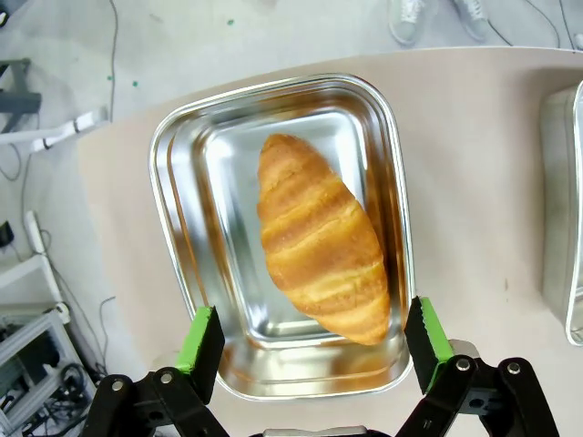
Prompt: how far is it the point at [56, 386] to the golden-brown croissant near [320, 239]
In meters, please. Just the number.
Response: 1.689

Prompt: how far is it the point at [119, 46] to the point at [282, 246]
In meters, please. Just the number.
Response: 1.344

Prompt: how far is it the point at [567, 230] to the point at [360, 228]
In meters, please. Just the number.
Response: 0.138

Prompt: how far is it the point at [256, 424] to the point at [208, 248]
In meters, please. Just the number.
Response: 0.194

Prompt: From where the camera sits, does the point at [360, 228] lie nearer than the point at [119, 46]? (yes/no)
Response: yes

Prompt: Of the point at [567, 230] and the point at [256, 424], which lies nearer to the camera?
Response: point at [567, 230]

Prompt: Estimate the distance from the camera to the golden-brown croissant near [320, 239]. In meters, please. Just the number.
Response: 0.174

